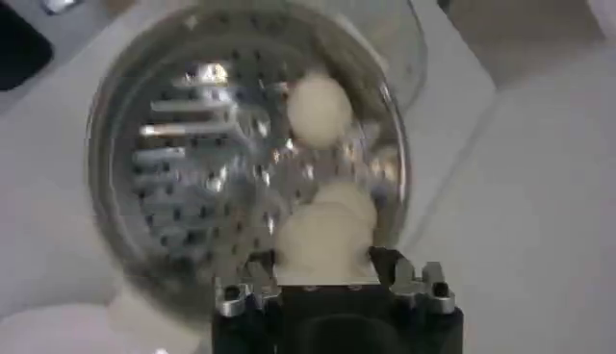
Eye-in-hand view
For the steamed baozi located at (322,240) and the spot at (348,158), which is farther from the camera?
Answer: The spot at (348,158)
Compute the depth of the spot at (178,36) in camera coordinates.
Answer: Approx. 27.9 cm
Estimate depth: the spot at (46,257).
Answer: Approx. 37.9 cm
